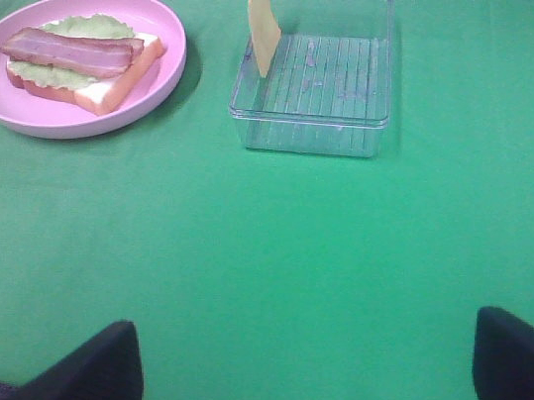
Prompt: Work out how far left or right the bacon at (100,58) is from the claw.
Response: Left: 18.1 cm.

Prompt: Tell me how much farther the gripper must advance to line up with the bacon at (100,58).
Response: 40.0 cm.

